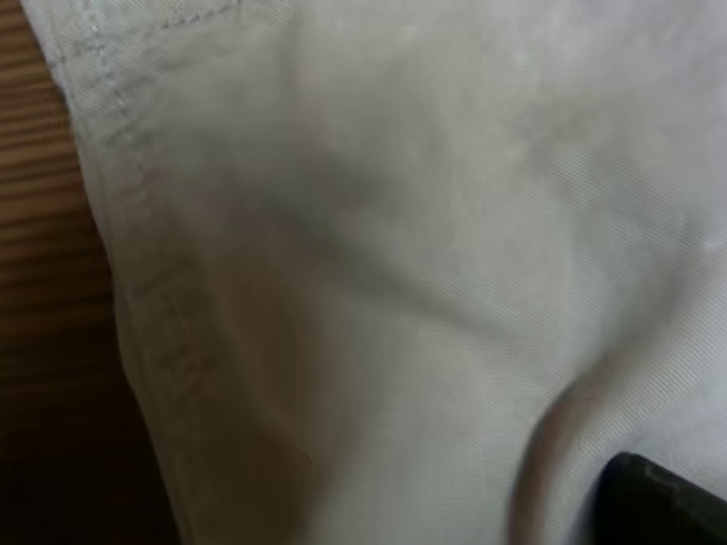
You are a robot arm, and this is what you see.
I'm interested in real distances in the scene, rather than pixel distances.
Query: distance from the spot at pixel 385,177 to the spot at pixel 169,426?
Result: 5.3 cm
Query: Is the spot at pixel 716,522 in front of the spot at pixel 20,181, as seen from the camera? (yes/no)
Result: Yes
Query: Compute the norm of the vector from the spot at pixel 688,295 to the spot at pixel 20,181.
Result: 11.0 cm
